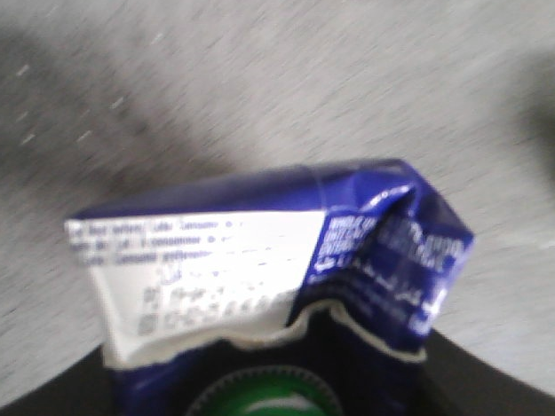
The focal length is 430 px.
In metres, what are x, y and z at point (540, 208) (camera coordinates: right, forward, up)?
(0.192, 0.321, 0.000)

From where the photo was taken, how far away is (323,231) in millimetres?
70

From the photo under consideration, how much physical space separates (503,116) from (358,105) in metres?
0.11

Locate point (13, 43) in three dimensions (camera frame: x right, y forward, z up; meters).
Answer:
(-0.166, 0.273, 0.104)

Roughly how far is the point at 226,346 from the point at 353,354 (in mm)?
23

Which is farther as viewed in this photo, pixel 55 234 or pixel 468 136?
pixel 468 136

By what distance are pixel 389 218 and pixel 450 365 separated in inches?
1.04

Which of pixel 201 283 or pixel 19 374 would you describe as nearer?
pixel 201 283

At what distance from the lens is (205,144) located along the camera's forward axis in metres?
0.29

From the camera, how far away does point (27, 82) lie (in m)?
0.27

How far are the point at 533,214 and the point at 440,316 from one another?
0.338ft

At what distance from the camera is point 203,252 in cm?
6.3

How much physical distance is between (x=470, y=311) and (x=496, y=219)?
6.9 cm

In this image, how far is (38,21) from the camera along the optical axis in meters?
0.28

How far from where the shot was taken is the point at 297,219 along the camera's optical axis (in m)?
0.07

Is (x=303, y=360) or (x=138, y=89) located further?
(x=138, y=89)

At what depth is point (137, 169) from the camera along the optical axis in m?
0.28

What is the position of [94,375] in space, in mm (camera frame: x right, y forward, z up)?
(-30, 74, -28)

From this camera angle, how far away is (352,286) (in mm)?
79

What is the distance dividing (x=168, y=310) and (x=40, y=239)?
238 mm

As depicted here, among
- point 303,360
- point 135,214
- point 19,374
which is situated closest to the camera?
point 135,214

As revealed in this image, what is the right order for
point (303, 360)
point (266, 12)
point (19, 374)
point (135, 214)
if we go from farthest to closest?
point (266, 12)
point (19, 374)
point (303, 360)
point (135, 214)

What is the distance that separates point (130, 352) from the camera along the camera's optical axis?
6.6 centimetres
